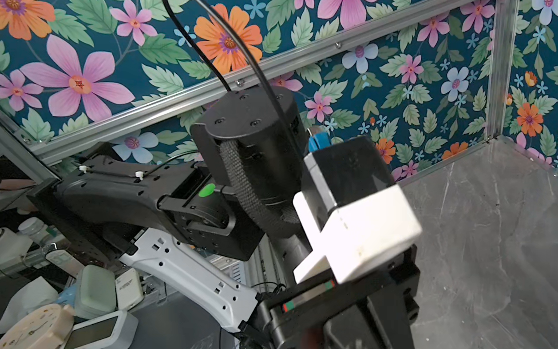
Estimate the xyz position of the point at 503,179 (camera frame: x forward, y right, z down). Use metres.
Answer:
(0.650, 0.570, 0.008)

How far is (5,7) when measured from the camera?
0.567m

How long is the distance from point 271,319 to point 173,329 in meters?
0.667

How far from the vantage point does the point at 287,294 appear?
16.8 cm

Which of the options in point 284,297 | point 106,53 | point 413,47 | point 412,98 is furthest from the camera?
point 412,98

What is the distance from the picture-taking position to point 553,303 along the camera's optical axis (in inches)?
16.49

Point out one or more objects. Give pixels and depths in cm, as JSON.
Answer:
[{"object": "white clock", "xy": [33, 342], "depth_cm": 74.9}]

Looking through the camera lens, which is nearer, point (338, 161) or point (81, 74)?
point (338, 161)

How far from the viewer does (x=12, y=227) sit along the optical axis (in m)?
1.209

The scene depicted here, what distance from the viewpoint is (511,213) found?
57.4 cm

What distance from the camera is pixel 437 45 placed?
0.673m

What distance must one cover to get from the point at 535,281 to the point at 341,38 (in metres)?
0.587

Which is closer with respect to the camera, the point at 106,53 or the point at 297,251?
the point at 297,251

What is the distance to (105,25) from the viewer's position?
0.582 metres

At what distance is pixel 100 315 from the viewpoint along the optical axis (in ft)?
2.694

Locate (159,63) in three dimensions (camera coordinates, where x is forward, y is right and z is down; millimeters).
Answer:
(615, -198, -182)

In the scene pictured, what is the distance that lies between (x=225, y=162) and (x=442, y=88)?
73.8 cm

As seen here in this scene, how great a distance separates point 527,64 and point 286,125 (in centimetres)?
77.9
